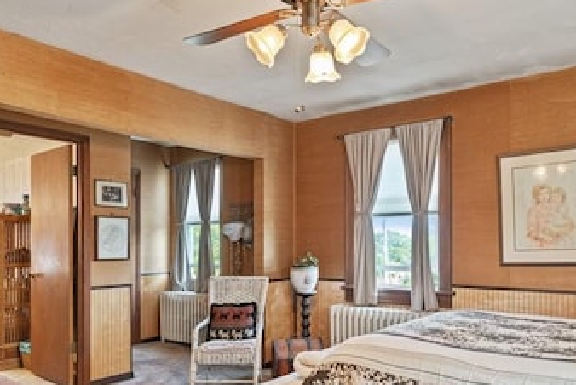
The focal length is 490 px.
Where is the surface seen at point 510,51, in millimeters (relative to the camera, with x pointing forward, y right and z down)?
(3337, 1502, -928)

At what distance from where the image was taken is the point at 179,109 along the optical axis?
422 centimetres

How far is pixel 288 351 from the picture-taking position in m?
3.96

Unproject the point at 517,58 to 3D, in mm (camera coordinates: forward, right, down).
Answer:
(3455, 1606, -916)

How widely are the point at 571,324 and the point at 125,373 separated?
12.2ft

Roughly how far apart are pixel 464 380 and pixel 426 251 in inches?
97.7

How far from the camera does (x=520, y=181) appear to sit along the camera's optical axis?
371 cm

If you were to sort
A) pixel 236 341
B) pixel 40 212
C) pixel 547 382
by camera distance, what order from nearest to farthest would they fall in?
pixel 547 382 → pixel 236 341 → pixel 40 212

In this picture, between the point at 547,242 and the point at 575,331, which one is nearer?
the point at 575,331

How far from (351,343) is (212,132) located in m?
2.78

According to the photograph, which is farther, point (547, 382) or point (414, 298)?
point (414, 298)

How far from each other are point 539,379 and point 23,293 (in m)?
5.24

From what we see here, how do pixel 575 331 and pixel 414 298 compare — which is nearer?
pixel 575 331

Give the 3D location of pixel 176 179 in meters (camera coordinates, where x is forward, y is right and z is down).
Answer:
(6.60, -1.44, -0.13)

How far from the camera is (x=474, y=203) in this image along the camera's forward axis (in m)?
3.96

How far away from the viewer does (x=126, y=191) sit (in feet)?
15.7

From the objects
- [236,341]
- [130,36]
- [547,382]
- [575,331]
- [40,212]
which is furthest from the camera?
[40,212]

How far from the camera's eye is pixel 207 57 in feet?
11.6

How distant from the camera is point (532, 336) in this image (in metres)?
2.34

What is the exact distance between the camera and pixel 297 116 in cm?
509

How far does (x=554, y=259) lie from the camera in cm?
351

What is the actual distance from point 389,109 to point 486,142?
0.98 metres

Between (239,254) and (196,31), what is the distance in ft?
10.4
